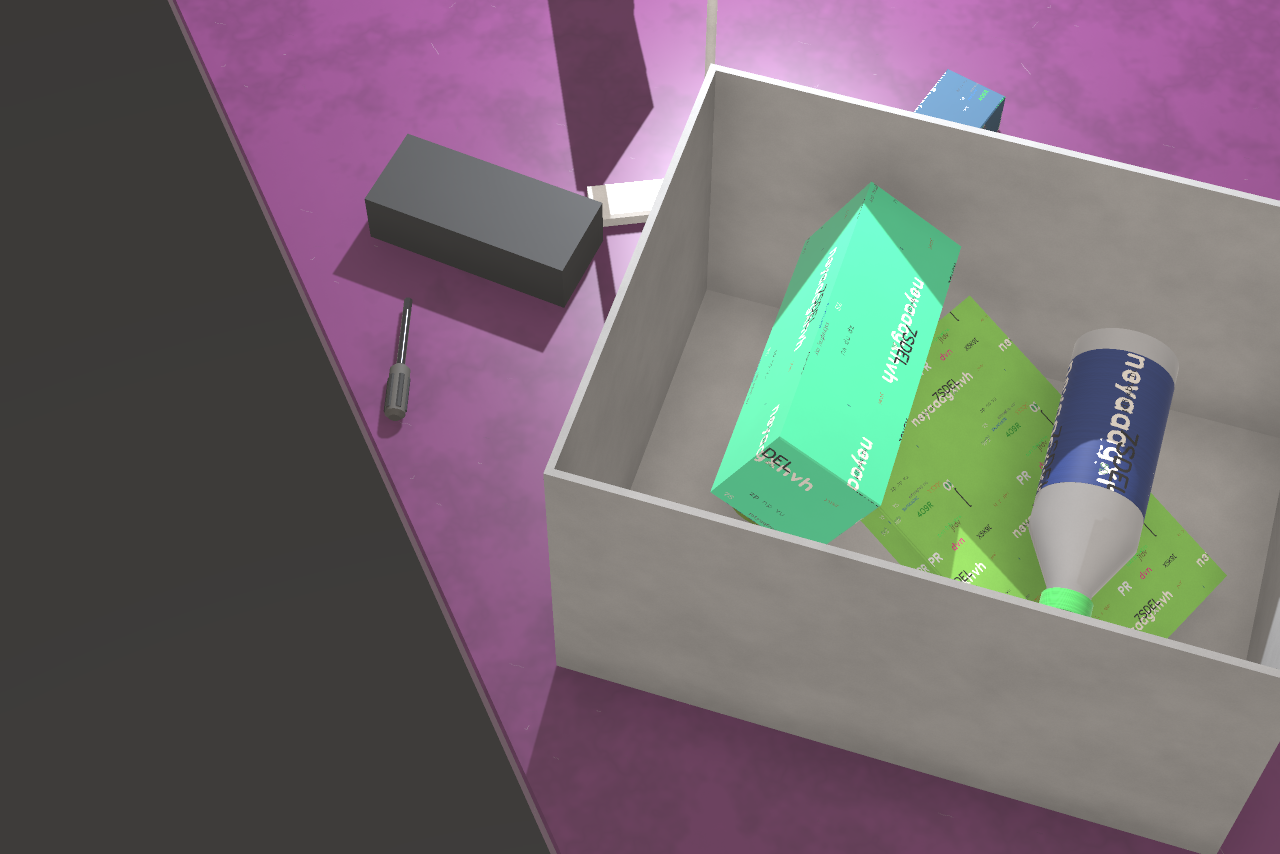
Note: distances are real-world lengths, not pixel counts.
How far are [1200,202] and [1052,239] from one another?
100 mm

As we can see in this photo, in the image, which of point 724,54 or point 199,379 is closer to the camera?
point 724,54

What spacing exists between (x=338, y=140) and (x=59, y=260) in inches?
36.28

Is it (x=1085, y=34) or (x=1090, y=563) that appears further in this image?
(x=1085, y=34)

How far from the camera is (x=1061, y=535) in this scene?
127.4cm

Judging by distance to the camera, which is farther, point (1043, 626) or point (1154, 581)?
point (1154, 581)

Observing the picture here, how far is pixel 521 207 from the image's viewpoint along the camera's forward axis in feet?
4.905

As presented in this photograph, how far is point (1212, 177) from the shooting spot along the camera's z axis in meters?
1.562

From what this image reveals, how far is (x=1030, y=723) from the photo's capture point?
122.6cm

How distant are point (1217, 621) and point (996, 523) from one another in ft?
0.535

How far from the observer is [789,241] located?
56.48 inches

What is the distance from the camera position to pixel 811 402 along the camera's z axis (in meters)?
1.213

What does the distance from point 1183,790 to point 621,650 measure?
32.7 cm

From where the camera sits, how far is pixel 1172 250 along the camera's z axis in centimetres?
132.6

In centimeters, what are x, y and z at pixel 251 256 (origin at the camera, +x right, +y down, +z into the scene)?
(-41.7, -18.3, 240.8)

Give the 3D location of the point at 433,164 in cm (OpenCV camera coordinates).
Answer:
(-14.0, -17.7, 151.5)

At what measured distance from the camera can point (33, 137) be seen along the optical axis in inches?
98.37
